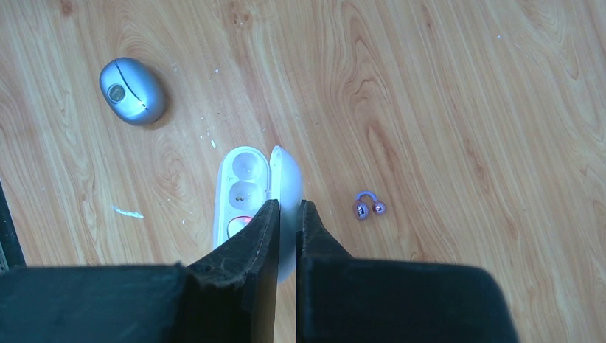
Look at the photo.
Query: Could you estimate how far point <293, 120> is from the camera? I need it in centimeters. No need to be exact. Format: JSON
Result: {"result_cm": 30}
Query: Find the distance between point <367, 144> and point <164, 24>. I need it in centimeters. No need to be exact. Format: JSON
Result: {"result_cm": 23}
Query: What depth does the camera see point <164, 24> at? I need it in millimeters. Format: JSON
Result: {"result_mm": 303}
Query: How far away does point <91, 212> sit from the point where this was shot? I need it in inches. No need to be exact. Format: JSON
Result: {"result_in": 12}
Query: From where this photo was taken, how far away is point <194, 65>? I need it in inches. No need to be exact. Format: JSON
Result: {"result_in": 12}
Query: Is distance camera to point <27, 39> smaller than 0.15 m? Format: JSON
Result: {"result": false}
